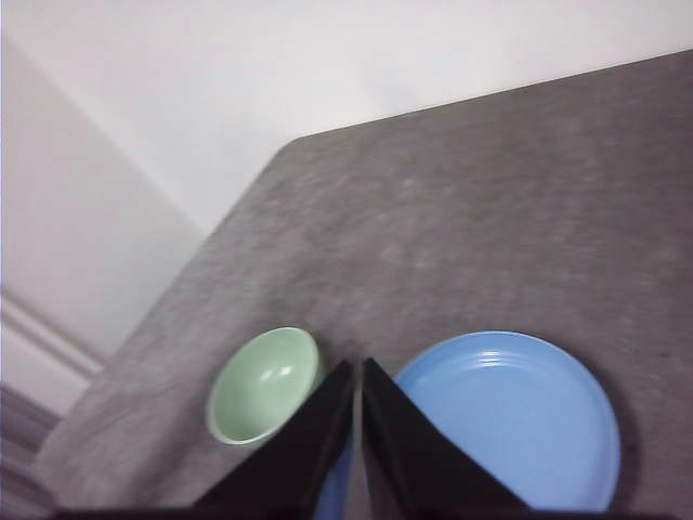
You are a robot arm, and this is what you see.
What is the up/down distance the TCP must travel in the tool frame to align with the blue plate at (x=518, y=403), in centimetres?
That's 18.7 centimeters down, gripper frame.
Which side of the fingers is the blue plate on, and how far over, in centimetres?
My estimate is 13.5 centimeters to the right.
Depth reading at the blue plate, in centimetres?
Its depth is about 40.7 centimeters.
